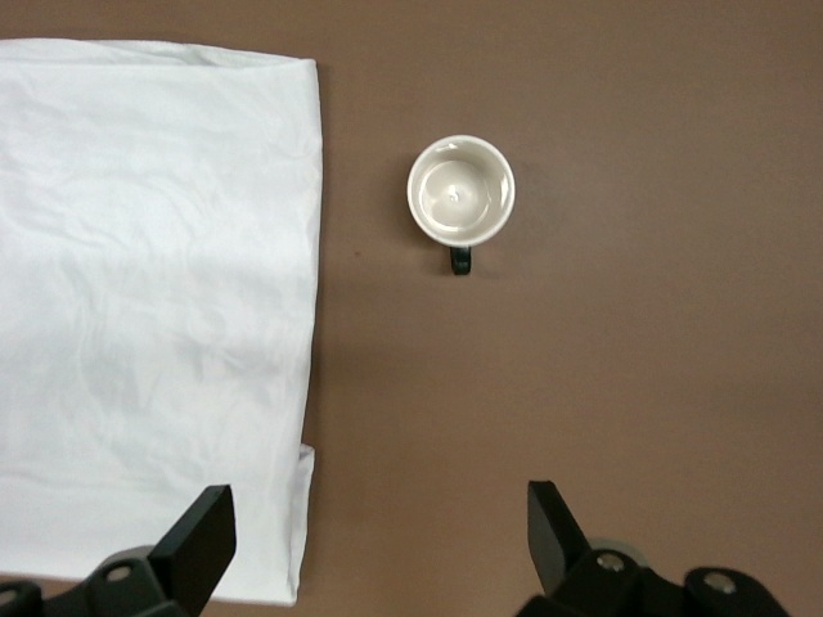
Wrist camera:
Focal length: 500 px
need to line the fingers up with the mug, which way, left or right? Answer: right
